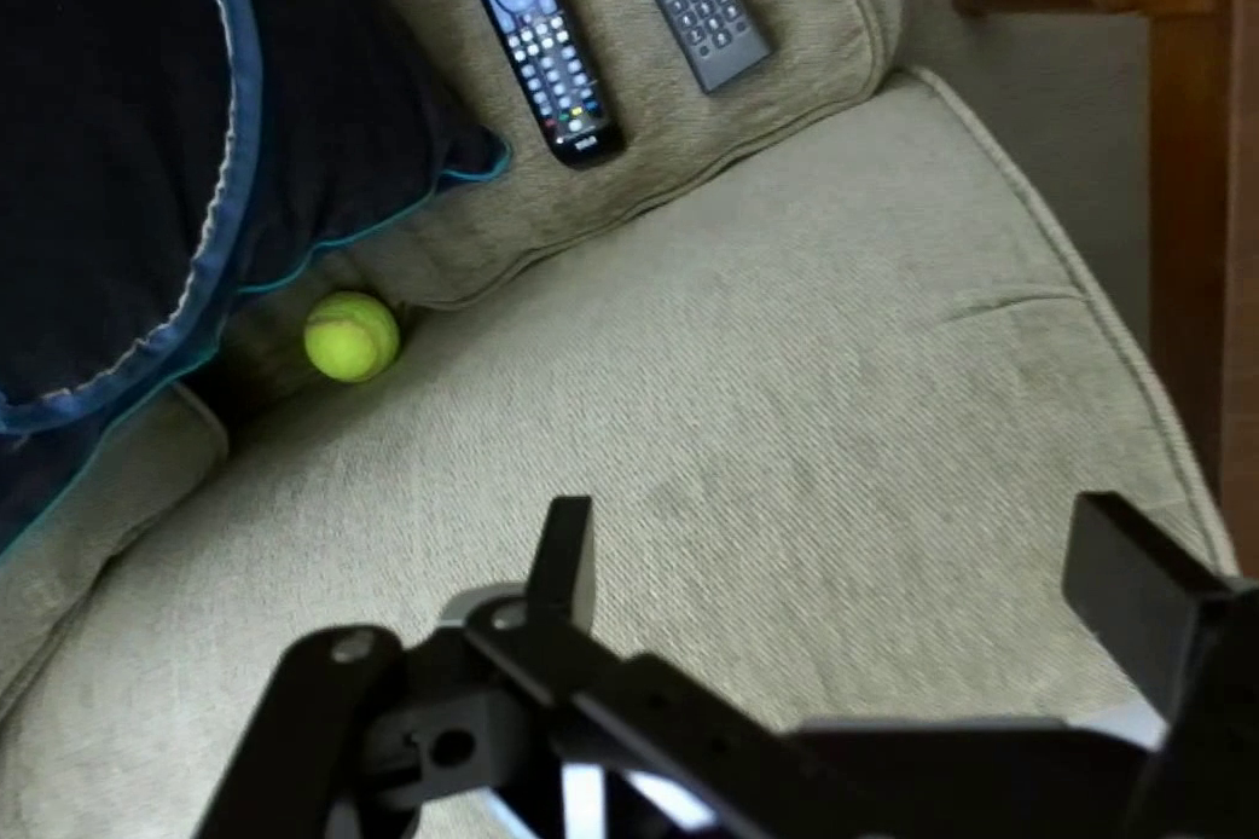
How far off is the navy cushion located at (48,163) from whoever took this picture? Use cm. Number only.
37.0
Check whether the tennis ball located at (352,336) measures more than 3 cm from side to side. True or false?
True.
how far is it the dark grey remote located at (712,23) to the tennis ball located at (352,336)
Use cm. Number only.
31.9
